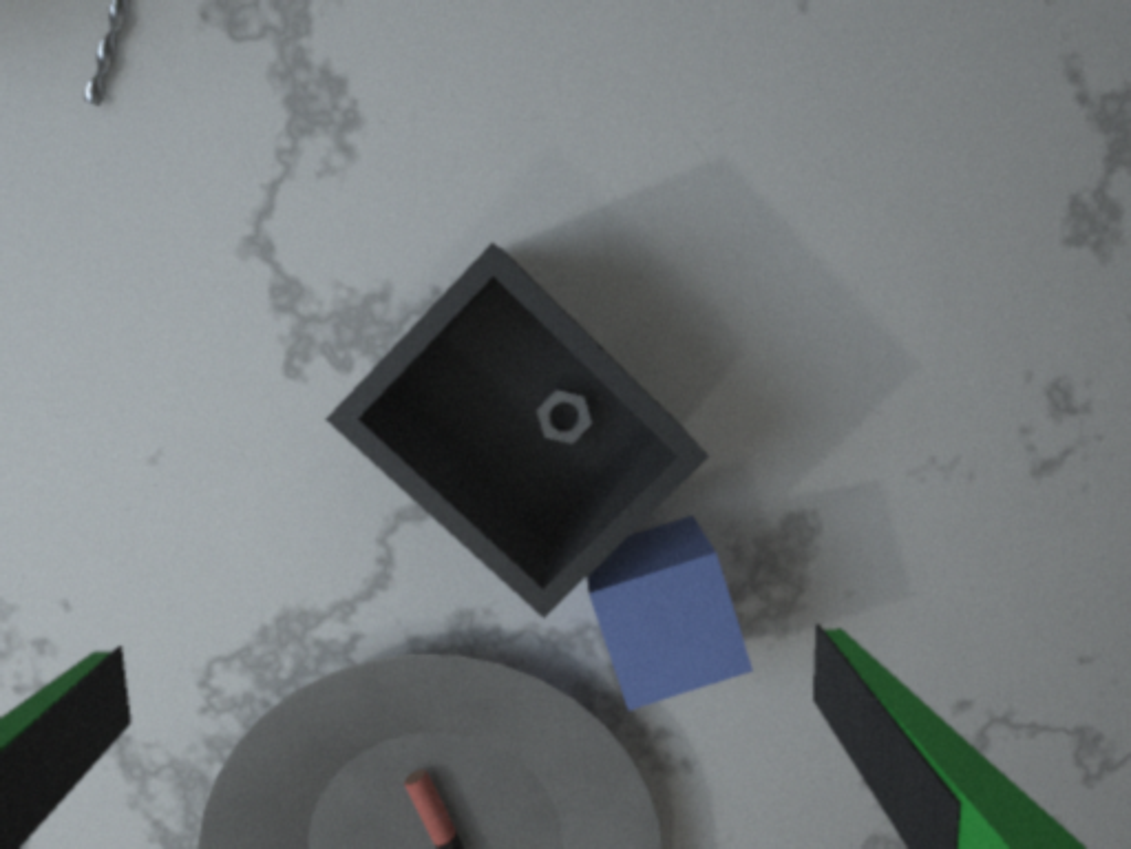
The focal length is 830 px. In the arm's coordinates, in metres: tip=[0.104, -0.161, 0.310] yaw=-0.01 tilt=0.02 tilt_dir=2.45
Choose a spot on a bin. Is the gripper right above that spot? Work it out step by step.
Bin: at (498, 441)
Where the gripper would land: (522, 414)
Gap right in the picture ≈ -0.010 m
Gap up in the picture ≈ -0.011 m
Picture right, in the arm's axes = (cos(yaw), sin(yaw)) = (cos(-0.01), sin(-0.01)) = (1.000, -0.010)
Picture up, in the arm's axes = (-sin(yaw), cos(yaw)) = (0.010, 1.000)
Move = gap right × picture right + gap up × picture up = -0.010 × (1.000, -0.010) + (-0.011) × (0.010, 1.000) = (-0.010, -0.011) m
Goal = tip + move = (0.104, -0.161) + (-0.010, -0.011) = (0.094, -0.172) m
Distance to move = √((-0.010)² + (-0.011)²) = 0.015 m
Lined up (within 0.02 m)? 0.015 < 0.02, so yes
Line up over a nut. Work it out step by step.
Nut: at (562, 432)
Where the gripper would land: (522, 414)
Gap right in the picture ≈ 0.016 m
Gap up in the picture ≈ -0.006 m
Picture right, in the arm's axes = (cos(yaw), sin(yaw)) = (cos(-0.01), sin(-0.01)) = (1.000, -0.010)
Picture up, in the arm's axes = (-sin(yaw), cos(yaw)) = (0.010, 1.000)
Move = gap right × picture right + gap up × picture up = 0.016 × (1.000, -0.010) + (-0.006) × (0.010, 1.000) = (0.016, -0.006) m
Goal = tip + move = (0.104, -0.161) + (0.016, -0.006) = (0.120, -0.167) m
Distance to move = √(0.016² + (-0.006)²) = 0.017 m
Lined up already (within 0.02 m)? 0.017 < 0.02, so yes
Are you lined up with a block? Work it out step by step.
Block: at (666, 613)
Where the gripper would land: (522, 414)
Gap right in the picture ≈ 0.053 m
Gap up in the picture ≈ -0.068 m
Picture right, in the arm's axes = (cos(yaw), sin(yaw)) = (cos(-0.01), sin(-0.01)) = (1.000, -0.010)
Picture up, in the arm's axes = (-sin(yaw), cos(yaw)) = (0.010, 1.000)
Move = gap right × picture right + gap up × picture up = 0.053 × (1.000, -0.010) + (-0.068) × (0.010, 1.000) = (0.052, -0.069) m
Goal = tip + move = (0.104, -0.161) + (0.052, -0.069) = (0.156, -0.230) m
Distance to move = √(0.052² + (-0.069)²) = 0.086 m
Lined up (within 0.02 m)? 0.086 ≥ 0.02, so no
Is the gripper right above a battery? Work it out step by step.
Battery: at (431, 810)
Where the gripper would land: (522, 414)
Gap right in the picture ≈ -0.042 m
Gap up in the picture ≈ -0.170 m
Picture right, in the arm's axes = (cos(yaw), sin(yaw)) = (cos(-0.01), sin(-0.01)) = (1.000, -0.010)
Picture up, in the arm's axes = (-sin(yaw), cos(yaw)) = (0.010, 1.000)
Move = gap right × picture right + gap up × picture up = -0.042 × (1.000, -0.010) + (-0.170) × (0.010, 1.000) = (-0.044, -0.170) m
Goal = tip + move = (0.104, -0.161) + (-0.044, -0.170) = (0.060, -0.331) m
Distance to move = √((-0.044)² + (-0.170)²) = 0.176 m
Lined up (within 0.02 m)? 0.176 ≥ 0.02, so no
